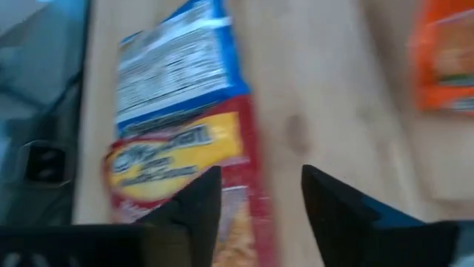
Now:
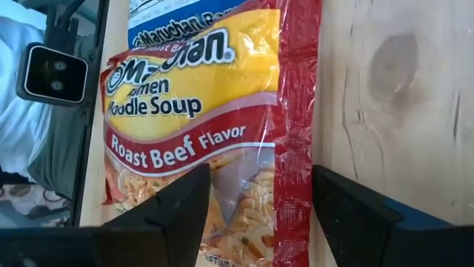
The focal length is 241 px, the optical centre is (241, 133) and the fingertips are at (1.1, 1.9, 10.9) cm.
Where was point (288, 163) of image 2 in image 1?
[254, 196]
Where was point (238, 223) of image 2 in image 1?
[230, 240]
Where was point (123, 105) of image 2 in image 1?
[134, 178]
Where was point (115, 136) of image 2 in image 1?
[129, 200]
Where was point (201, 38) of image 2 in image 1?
[188, 129]
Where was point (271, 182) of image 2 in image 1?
[246, 209]
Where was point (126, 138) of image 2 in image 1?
[141, 199]
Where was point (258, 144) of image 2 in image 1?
[235, 187]
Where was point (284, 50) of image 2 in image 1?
[243, 133]
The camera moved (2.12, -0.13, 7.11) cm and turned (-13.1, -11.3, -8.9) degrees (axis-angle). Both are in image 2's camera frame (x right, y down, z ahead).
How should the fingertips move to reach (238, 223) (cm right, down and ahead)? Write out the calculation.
Same point in image 1: (230, 240)
Lens distortion: small
Corrected for the turn = (230, 240) rotated by (13.1, 11.3, 8.9) degrees = (266, 180)
Disparity in y = 180 − 223 = -43 px
Pixels from centre = 180 − 133 = 47 px
Depth = (focal length × move down − pixels from centre × move ahead) / disparity = (241 × (-0.13) − 47 × 7.11) / (-43) = (-31.33 − 334.17) / (-43) = -365.5 / (-43) = 8.5 cm
Right of the camera = (x − centre x) × depth / focal length = (238 − 241) × 8.5 / 241 = -0.1 cm
Down from the camera = (y − centre y) × depth / focal length = (223 − 133) × 8.5 / 241 = 3.2 cm
Offset = (right, down, depth) − fingertips = (-0.1, 3.2, 8.5) − (1.1, 1.9, 10.9) = (-1.2, 1.3, -2.4) cm
If I closed now, would that point be between the fingertips? maybe
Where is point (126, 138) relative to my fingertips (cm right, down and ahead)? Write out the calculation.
Same point in image 1: (141, 199)
Lens distortion: small
Corrected for the turn = (141, 199) rotated by (13.1, 11.3, 8.9) degrees = (191, 129)
Disparity in x = 191 − 126 = 65 px
Pixels from centre = 191 − 241 = -50 px
Depth = (focal length × move right − pixels from centre × move ahead) / disparity = (241 × 2.12 − (-50) × 7.11) / 65 = (510.92 − (-355.5)) / 65 = 866.42 / 65 = 13.3 cm
Right of the camera = (x − centre x) × depth / focal length = (126 − 241) × 13.3 / 241 = -6.3 cm
Down from the camera = (y − centre y) × depth / focal length = (138 − 133) × 13.3 / 241 = 0.3 cm
Offset = (right, down, depth) − fingertips = (-6.3, 0.3, 13.3) − (1.1, 1.9, 10.9) = (-7.4, -1.6, 2.4) cm
If I closed now, would that point be between the fingertips? no
